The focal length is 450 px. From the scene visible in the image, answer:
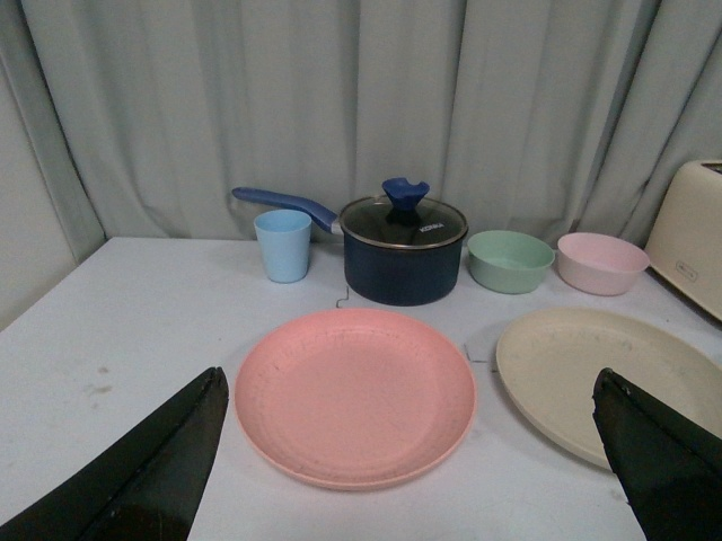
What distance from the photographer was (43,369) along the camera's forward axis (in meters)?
0.475

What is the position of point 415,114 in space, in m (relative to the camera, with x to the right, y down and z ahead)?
(0.072, -0.215, 0.594)

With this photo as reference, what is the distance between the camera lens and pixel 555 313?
0.528 meters

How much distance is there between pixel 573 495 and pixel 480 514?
8.1cm

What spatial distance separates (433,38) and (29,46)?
1.637 ft

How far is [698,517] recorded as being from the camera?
7.3 centimetres

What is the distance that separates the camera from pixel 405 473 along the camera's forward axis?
362mm

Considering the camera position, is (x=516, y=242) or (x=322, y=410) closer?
(x=322, y=410)

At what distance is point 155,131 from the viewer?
0.617 m

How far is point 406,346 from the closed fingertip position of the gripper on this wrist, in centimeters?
40.2

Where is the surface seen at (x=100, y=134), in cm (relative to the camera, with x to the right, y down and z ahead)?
(-35.6, -19.5, 61.1)

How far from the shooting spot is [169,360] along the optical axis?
49.1 centimetres

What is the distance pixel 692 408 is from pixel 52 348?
0.671 meters

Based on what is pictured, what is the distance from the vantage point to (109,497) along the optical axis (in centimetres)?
6.3

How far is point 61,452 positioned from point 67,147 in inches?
17.32

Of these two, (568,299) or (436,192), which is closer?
(568,299)

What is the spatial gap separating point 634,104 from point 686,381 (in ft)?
1.169

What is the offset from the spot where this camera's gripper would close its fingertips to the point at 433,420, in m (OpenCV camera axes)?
(0.058, 0.111, 0.313)

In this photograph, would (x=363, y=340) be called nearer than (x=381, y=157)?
Yes

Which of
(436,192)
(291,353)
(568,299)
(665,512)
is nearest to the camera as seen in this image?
(665,512)

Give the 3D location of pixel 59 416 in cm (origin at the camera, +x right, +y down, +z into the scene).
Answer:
(-28.5, 13.2, 42.1)

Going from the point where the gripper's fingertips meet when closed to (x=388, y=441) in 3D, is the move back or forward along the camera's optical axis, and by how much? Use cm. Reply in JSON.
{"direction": "forward", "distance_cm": 29.5}

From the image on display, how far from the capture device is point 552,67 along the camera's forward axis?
56.3 centimetres

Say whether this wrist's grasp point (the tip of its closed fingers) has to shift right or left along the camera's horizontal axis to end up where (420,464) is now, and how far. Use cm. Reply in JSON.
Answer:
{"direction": "right", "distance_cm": 4.0}

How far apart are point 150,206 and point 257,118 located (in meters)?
0.232

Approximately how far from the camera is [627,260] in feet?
2.128

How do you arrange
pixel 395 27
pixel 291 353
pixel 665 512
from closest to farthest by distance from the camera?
pixel 665 512, pixel 291 353, pixel 395 27
